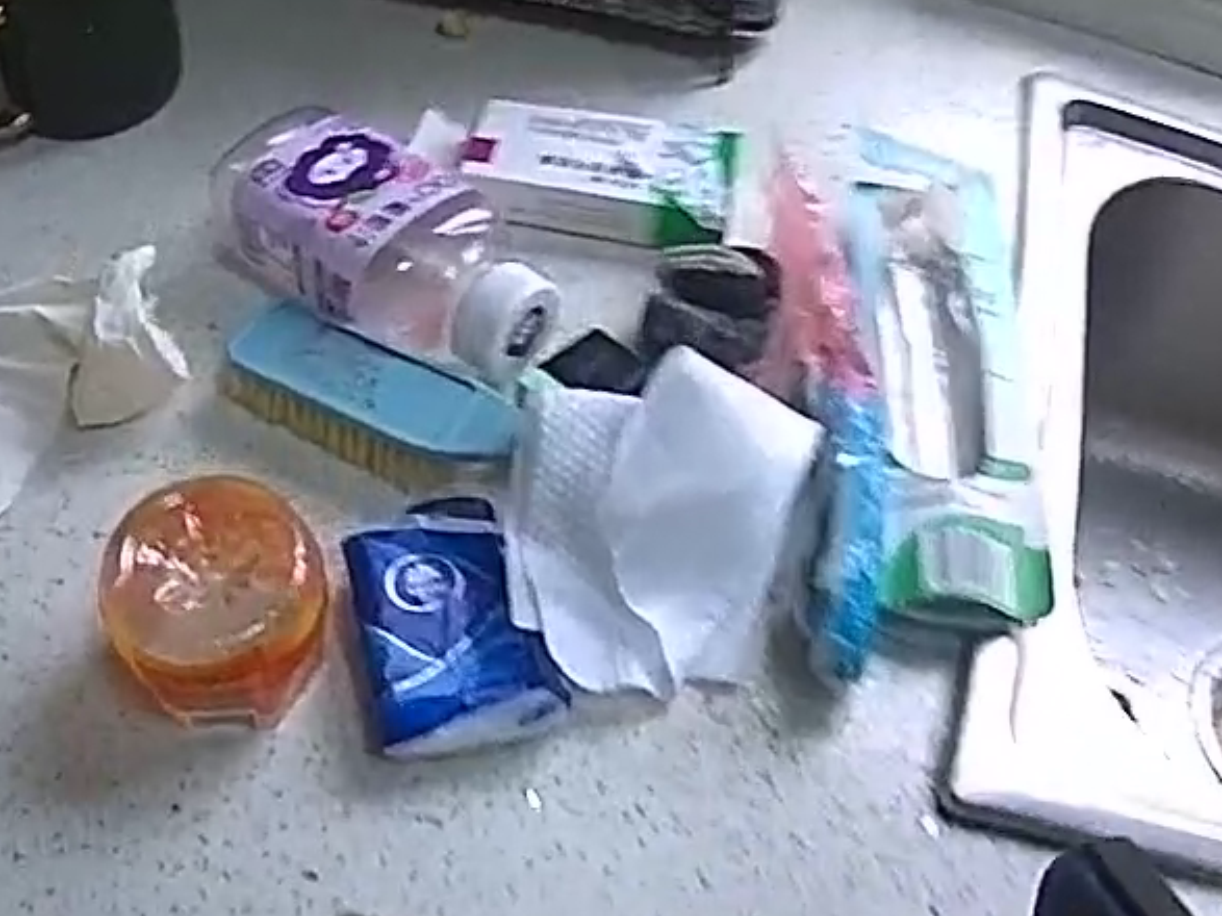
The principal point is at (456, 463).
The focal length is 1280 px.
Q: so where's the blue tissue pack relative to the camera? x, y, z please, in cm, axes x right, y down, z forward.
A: -1.3, 5.0, 37.7
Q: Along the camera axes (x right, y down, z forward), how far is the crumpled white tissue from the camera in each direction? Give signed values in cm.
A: 5.5, 1.1, 37.5
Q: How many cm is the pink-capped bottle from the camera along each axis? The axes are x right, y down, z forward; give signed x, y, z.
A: -4.3, -8.3, 44.4
